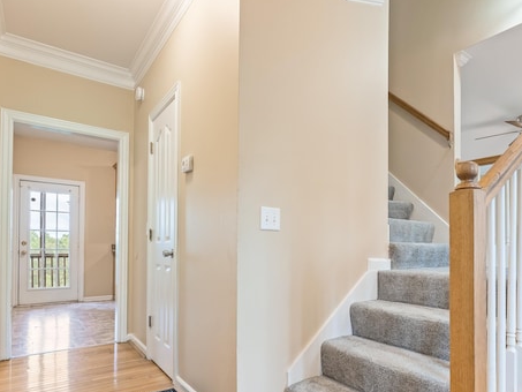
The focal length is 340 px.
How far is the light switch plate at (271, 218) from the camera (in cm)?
186.2
